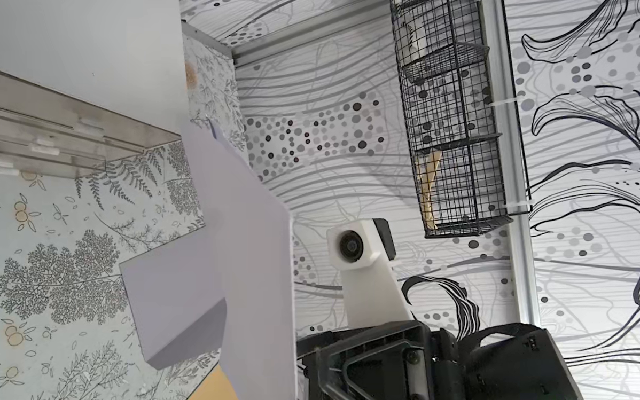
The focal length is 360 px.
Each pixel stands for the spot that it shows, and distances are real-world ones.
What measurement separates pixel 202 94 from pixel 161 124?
34.4 centimetres

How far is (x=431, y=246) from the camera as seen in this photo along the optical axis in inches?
26.96

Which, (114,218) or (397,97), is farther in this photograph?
(397,97)

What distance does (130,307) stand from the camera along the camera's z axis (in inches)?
14.97

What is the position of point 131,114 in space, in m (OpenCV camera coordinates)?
(-0.131, -0.055, 0.241)

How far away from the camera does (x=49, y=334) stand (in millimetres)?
295

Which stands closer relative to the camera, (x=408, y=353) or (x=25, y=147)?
(x=408, y=353)

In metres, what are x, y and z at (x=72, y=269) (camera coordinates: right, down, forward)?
(-0.239, 0.063, 0.323)

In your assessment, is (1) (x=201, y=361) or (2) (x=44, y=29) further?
(1) (x=201, y=361)

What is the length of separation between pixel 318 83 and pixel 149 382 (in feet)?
1.843

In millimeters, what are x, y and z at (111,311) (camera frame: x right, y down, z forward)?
(-221, 111, 357)

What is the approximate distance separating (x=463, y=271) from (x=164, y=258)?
51.2 centimetres

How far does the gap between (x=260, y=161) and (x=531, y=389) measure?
624 mm

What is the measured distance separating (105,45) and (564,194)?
661 millimetres

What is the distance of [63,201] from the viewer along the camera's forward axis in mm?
326

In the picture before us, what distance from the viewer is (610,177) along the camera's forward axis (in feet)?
1.971

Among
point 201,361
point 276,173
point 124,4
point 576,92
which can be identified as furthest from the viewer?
point 276,173

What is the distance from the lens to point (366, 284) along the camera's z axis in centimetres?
25.3

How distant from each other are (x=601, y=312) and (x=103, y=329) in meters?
0.721

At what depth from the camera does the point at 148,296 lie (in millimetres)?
406

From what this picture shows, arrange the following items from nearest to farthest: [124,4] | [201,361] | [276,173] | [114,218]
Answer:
[124,4], [114,218], [201,361], [276,173]

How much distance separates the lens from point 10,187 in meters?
0.283

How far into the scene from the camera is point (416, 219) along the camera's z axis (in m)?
0.690
